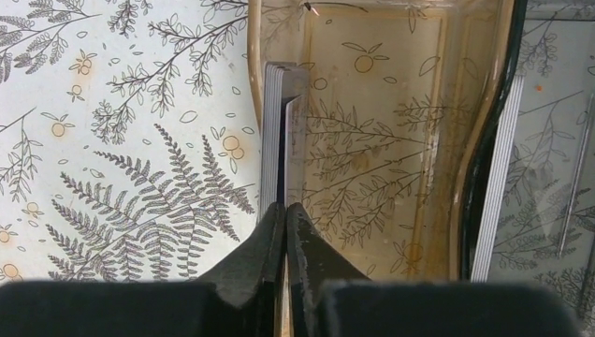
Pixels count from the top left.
Which one is less deep in the scene, the spot at pixel (x=282, y=118) or the spot at pixel (x=292, y=223)? Answer in JSON.
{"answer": "spot at pixel (x=292, y=223)"}
Does the spot at pixel (x=384, y=14) appear deeper in the image than the spot at pixel (x=273, y=141)? Answer in JSON.
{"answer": true}
So how far is the spot at pixel (x=226, y=279) from the spot at pixel (x=384, y=14)? Report lengths in cm. Answer in JSON.
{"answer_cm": 14.8}
How far does the spot at pixel (x=68, y=115) lie from the point of view of this shot? Report lengths in cm. Answer in JSON.
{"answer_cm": 22.6}
